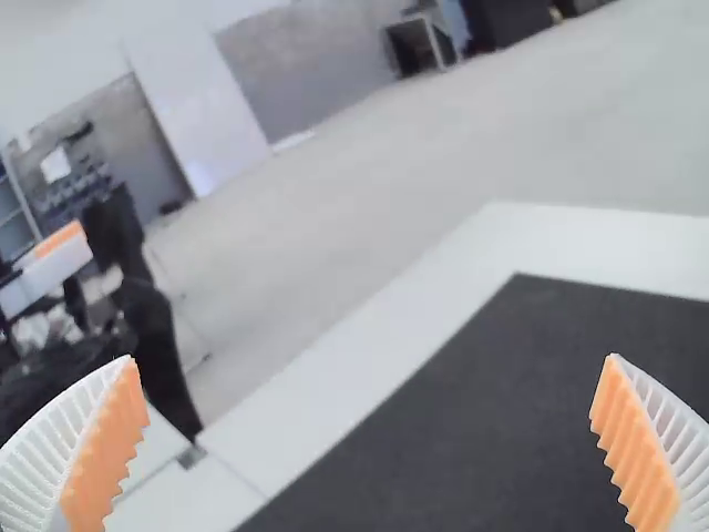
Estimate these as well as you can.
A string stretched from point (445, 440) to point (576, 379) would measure 17.8 cm.
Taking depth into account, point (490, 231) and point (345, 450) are 59.3 cm apart.
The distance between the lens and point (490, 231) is 117.6 cm.
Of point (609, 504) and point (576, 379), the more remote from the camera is point (576, 379).
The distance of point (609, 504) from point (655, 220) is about 62.7 cm.
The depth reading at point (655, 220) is 97.0 cm.
